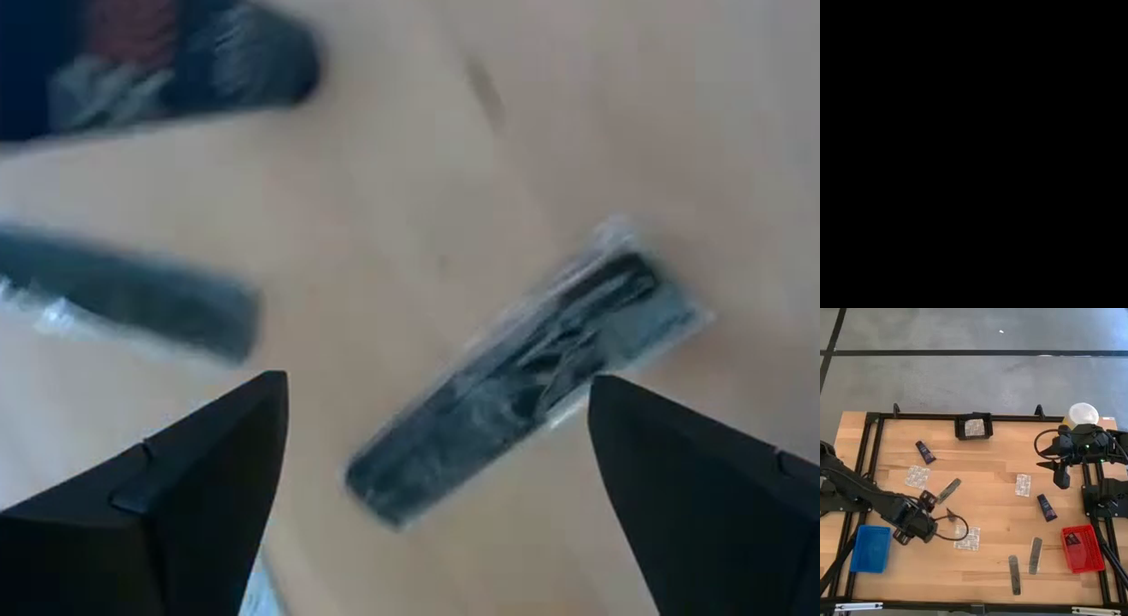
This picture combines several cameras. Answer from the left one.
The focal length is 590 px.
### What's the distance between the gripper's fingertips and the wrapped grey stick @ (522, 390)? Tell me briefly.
The separation between the fingertips and the wrapped grey stick @ (522, 390) measures 0.079 m.

